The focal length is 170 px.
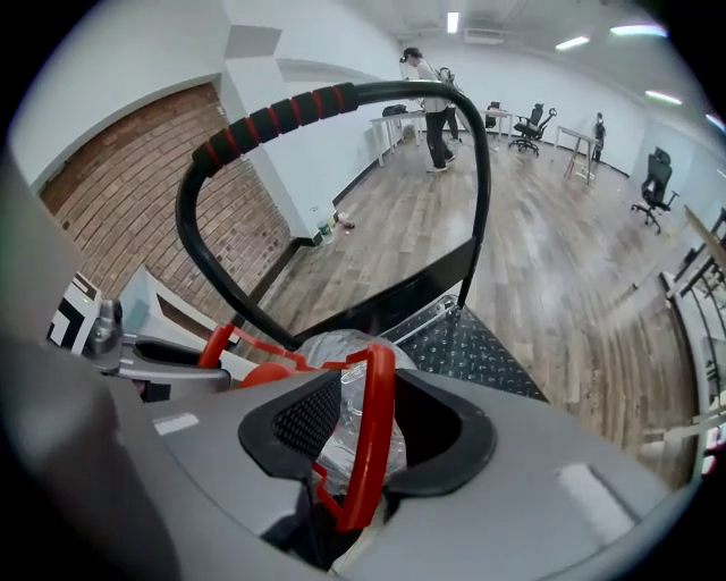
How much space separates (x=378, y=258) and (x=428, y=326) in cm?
62.8

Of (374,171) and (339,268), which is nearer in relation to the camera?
(339,268)

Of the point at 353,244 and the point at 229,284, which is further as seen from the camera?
the point at 353,244

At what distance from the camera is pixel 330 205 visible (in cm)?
141.0

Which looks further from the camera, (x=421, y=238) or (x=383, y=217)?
(x=383, y=217)

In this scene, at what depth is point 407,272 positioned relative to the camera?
98.4 cm

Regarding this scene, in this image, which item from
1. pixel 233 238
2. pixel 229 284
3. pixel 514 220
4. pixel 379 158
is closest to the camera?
pixel 229 284

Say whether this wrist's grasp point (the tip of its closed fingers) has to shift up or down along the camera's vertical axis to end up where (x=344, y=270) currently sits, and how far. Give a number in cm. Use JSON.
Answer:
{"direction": "up", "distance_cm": 16.4}

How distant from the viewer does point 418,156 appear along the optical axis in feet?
7.872

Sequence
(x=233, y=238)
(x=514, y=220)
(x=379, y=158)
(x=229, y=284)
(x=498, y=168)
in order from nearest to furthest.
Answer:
(x=229, y=284)
(x=233, y=238)
(x=514, y=220)
(x=498, y=168)
(x=379, y=158)

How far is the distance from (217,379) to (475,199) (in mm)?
1886

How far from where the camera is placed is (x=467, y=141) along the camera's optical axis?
277.4 centimetres

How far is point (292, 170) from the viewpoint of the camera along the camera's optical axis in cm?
97.3

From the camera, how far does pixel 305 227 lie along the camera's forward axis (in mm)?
1224

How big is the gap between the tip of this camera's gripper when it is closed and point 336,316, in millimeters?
200

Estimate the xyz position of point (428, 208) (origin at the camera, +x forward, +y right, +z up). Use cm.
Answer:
(135.0, 54.6, 68.7)

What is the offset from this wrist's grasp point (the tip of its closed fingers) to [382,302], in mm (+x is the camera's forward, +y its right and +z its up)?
(214, 41, 25)

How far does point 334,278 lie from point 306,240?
1.622 feet

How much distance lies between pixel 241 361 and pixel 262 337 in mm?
660

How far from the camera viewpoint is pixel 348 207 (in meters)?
1.667

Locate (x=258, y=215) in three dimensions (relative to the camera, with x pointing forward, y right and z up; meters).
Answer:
(1.015, -0.740, 0.501)

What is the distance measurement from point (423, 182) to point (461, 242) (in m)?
1.119

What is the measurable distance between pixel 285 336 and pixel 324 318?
657 mm

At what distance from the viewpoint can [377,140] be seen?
2128mm

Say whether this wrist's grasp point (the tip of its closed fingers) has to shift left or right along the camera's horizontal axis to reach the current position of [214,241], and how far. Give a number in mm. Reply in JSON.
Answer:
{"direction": "left", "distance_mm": 872}

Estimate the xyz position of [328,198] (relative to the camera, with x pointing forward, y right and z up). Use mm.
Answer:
(1360, -318, 775)

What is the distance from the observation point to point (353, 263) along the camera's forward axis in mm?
1134
